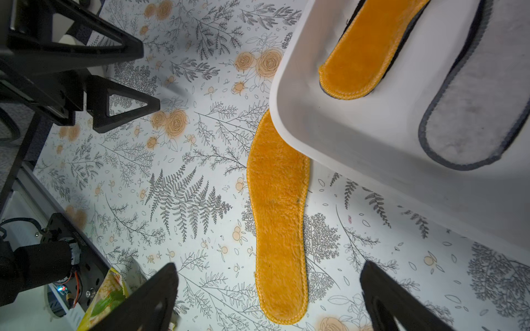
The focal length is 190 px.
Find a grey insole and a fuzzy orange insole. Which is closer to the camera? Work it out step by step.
Grey insole: pixel (475, 115), depth ≈ 16.3 cm
Fuzzy orange insole: pixel (352, 71), depth ≈ 18.6 cm
Compare the depths: 16.3 < 18.6
Closer: grey insole
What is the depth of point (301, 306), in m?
0.200
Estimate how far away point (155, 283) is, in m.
0.082
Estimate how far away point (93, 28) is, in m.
0.154
